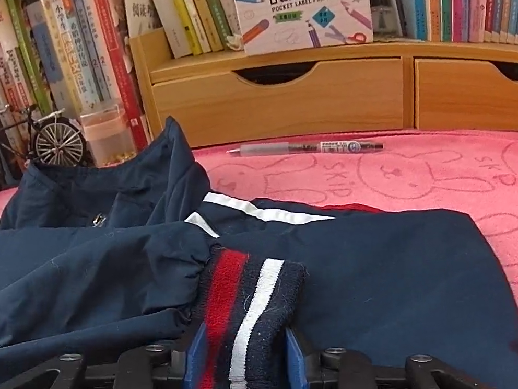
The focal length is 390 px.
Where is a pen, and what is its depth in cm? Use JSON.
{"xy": [305, 148], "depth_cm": 33.9}
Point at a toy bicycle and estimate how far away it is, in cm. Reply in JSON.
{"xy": [39, 142], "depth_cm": 40.1}
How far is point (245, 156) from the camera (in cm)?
35.0
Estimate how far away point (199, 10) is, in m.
0.357
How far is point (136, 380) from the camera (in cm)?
7.9
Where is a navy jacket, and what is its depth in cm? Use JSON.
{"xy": [368, 267], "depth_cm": 17.6}
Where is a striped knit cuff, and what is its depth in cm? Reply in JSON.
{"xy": [243, 320], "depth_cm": 14.0}
